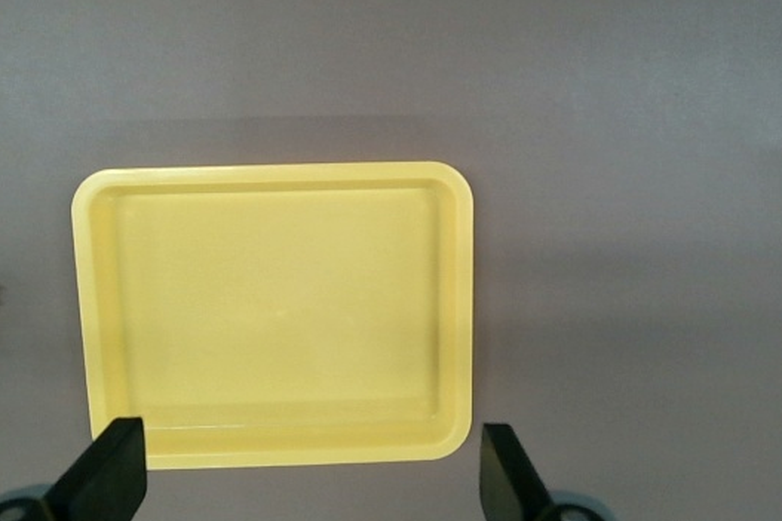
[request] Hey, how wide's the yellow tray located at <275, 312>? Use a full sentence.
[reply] From the image, the width of the yellow tray located at <275, 312> is estimated at 32.9 cm.
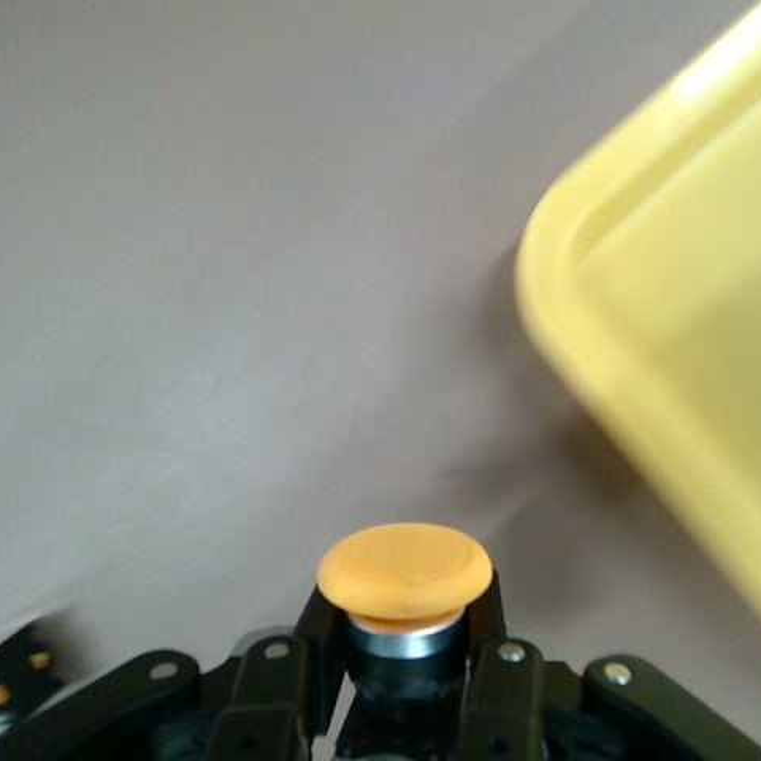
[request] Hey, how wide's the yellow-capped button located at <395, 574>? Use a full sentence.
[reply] From the image, the width of the yellow-capped button located at <395, 574> is estimated at 3.9 cm.
